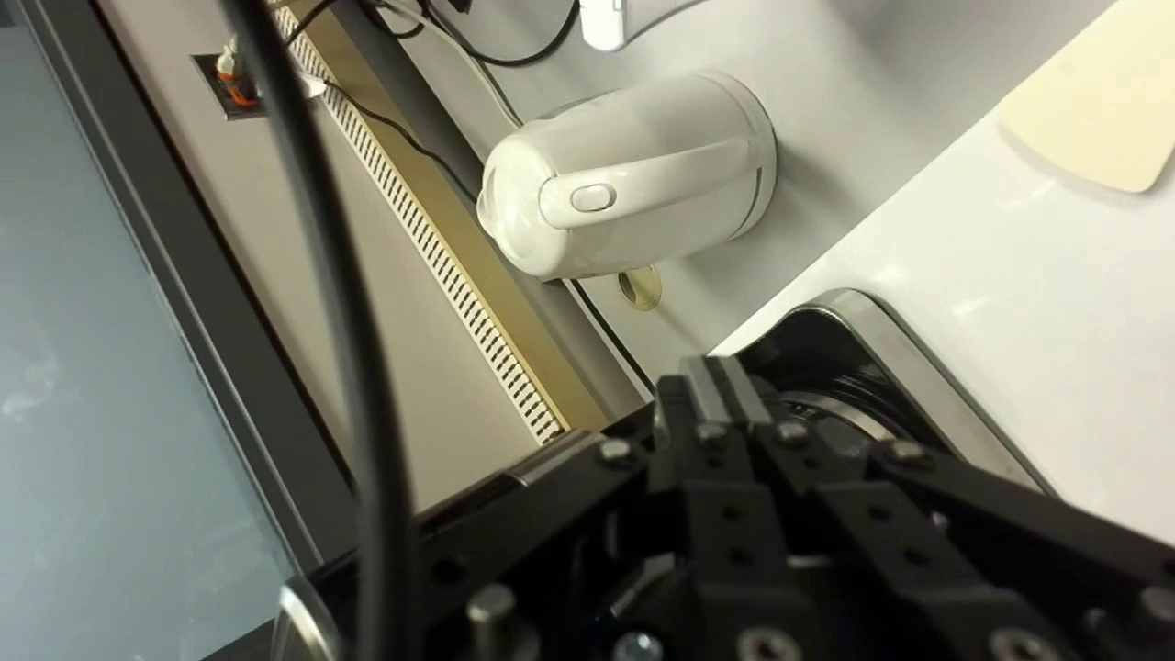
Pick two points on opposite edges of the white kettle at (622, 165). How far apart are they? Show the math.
True span ≈ 14.2 cm
Endpoints: (604, 95), (649, 264)
Span in the image = √((649 - 604)² + (264 - 95)²) = 175 px
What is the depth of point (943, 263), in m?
0.396
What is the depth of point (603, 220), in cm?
46.5
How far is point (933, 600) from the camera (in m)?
0.078
